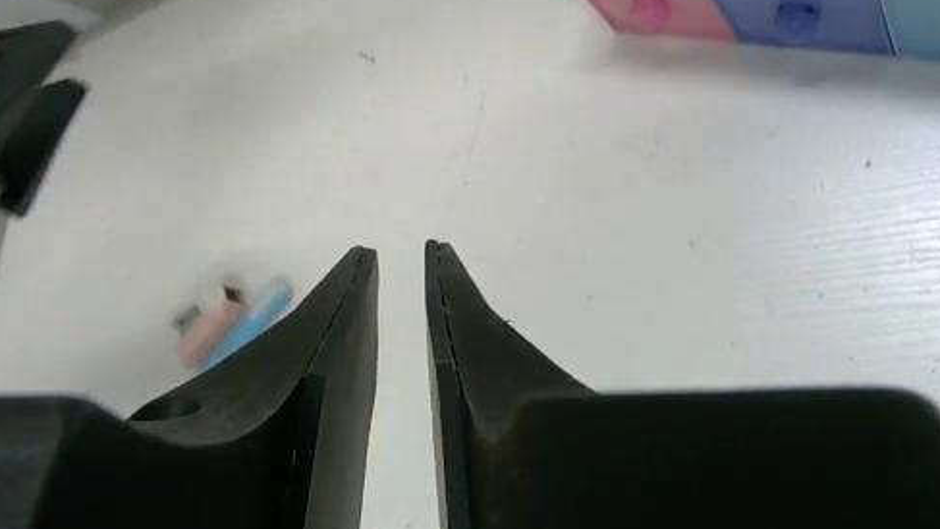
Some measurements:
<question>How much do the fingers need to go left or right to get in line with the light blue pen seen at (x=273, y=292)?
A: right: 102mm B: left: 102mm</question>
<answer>B</answer>
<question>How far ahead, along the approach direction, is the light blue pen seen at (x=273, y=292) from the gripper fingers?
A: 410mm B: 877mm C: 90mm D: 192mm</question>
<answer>D</answer>
